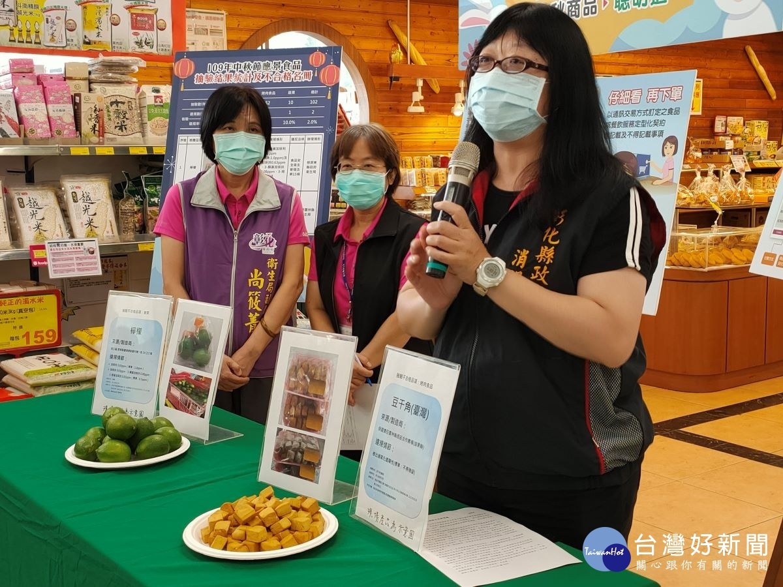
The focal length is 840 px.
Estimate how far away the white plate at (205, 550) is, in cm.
139.6
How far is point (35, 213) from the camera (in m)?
3.727
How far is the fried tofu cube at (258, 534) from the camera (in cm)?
139.2
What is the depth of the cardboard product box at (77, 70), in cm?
385.0
